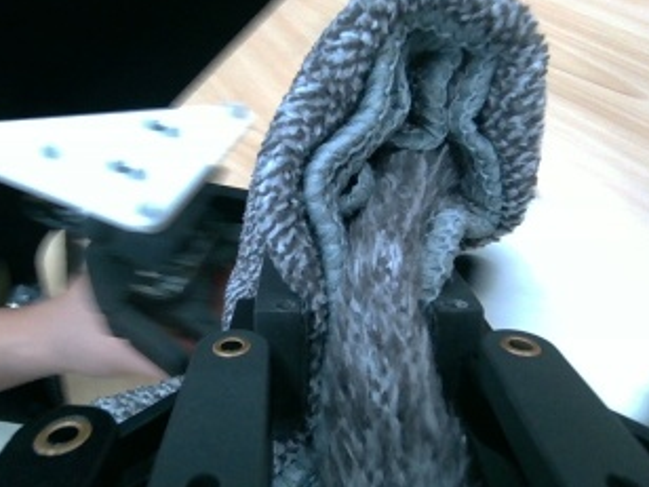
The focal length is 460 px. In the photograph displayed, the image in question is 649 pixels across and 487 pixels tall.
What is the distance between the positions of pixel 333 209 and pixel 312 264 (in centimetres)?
1.1

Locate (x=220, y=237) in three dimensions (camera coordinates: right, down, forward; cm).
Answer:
(-4.6, -0.3, 20.1)

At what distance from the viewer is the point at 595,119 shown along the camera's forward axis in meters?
0.242

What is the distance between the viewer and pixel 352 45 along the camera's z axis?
78 mm

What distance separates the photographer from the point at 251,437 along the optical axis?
53 mm

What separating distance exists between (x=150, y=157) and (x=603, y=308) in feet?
0.653

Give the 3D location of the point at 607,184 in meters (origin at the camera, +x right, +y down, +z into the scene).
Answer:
(0.138, -0.029, 0.226)

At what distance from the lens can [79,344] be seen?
9.06 inches

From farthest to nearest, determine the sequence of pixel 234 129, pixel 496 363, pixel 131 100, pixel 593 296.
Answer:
pixel 131 100 > pixel 593 296 > pixel 234 129 > pixel 496 363

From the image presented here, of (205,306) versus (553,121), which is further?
(553,121)

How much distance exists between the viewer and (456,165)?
100 mm

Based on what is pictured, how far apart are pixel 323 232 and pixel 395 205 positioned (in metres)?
0.015

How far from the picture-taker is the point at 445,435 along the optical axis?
0.072 m

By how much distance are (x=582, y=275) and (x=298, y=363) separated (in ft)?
0.614

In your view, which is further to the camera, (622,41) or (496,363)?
(622,41)

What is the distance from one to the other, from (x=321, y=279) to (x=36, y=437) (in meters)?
0.048

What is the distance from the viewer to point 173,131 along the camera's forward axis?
0.512 feet

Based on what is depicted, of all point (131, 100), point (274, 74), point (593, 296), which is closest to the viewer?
point (593, 296)

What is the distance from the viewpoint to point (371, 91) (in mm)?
84

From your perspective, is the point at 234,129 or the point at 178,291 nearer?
the point at 234,129

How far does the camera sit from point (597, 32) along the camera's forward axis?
26.0cm

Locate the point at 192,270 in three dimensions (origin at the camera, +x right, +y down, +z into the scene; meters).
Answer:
(-0.055, 0.011, 0.188)

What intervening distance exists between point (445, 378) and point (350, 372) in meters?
0.016
